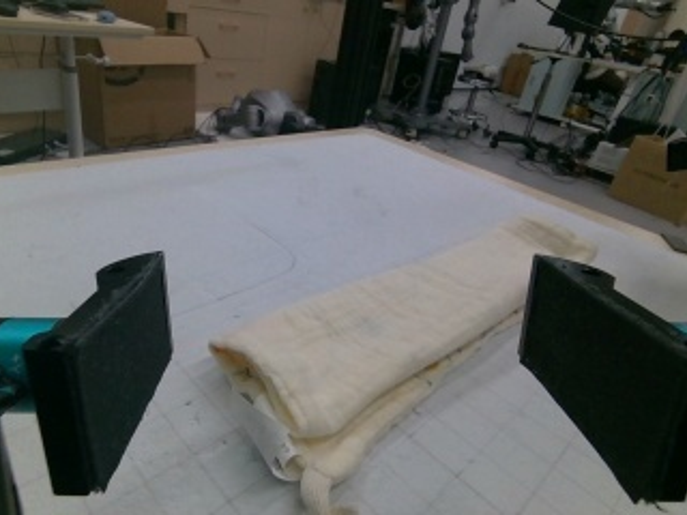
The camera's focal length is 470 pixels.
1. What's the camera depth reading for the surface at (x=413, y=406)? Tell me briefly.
Around 0.22 m.
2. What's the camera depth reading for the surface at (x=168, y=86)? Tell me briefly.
Around 2.27 m.
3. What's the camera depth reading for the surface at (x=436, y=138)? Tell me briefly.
Around 3.51 m.
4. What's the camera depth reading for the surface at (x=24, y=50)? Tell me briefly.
Around 1.99 m.
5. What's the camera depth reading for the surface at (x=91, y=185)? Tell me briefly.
Around 0.36 m.
